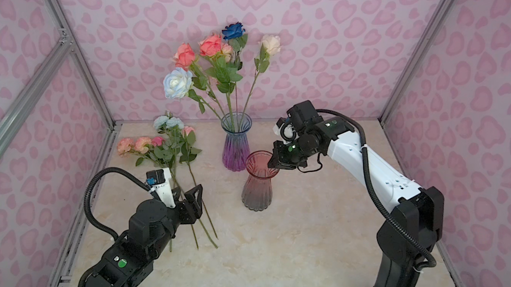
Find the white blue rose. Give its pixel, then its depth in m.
(177, 83), 0.704 m
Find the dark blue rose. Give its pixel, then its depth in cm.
(235, 33), 87.0 cm
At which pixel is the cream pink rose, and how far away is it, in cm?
(270, 44), 86.8 cm
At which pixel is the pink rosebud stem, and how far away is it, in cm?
(189, 153), 110.6 cm
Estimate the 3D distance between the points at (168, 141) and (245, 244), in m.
0.51
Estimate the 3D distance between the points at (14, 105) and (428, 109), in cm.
127.4
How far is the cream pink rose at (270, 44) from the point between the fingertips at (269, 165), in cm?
36.6
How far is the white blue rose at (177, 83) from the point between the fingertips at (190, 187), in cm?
26.5
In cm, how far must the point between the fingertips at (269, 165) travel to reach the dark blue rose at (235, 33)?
41.4
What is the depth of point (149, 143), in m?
1.11
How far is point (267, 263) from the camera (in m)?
0.86
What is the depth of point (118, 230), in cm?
56.7
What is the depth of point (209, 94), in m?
0.85
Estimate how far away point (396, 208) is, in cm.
47.2
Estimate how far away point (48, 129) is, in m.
0.89
